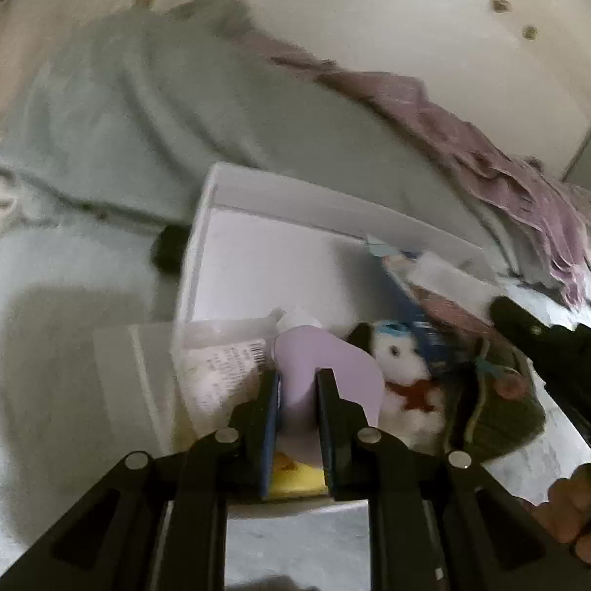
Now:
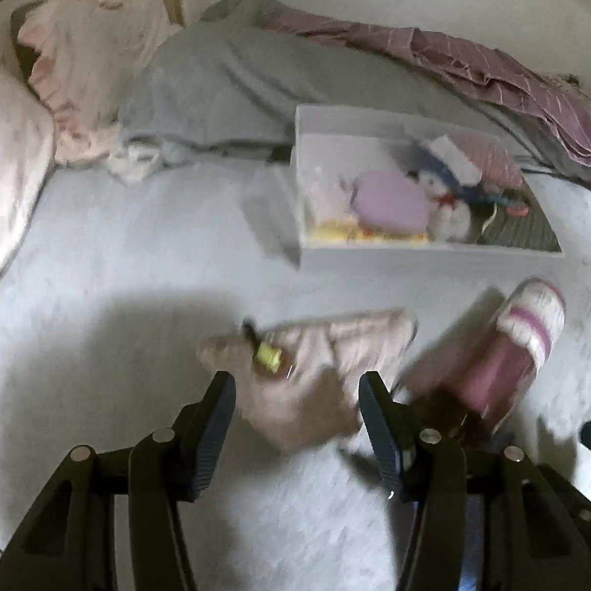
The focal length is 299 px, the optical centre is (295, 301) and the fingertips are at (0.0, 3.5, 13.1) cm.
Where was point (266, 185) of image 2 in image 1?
[136, 295]
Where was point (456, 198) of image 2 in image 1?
[434, 386]
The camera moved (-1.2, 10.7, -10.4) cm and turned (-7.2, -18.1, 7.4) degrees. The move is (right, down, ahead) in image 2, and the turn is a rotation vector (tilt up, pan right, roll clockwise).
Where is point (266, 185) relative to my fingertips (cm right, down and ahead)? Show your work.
In image 1: (136, 295)
Lens distortion: too large to triangulate
Depth ≈ 30.3 cm
Right of the camera ≈ -3.1 cm
Down from the camera ≈ -12.4 cm
Offset = (right, down, depth) - fingertips = (-3.1, -12.4, 30.3) - (0.0, 3.5, 13.1) = (-3.1, -15.9, 17.2) cm
Is that point where the fingertips would close? no
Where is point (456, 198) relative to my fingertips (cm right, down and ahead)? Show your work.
In image 1: (434, 386)
Lens distortion: too large to triangulate
Depth ≈ 23.1 cm
Right of the camera ≈ 14.6 cm
Down from the camera ≈ -9.3 cm
Offset = (right, down, depth) - fingertips = (14.6, -9.3, 23.1) - (0.0, 3.5, 13.1) = (14.6, -12.8, 10.0) cm
Is that point where the fingertips would close? no
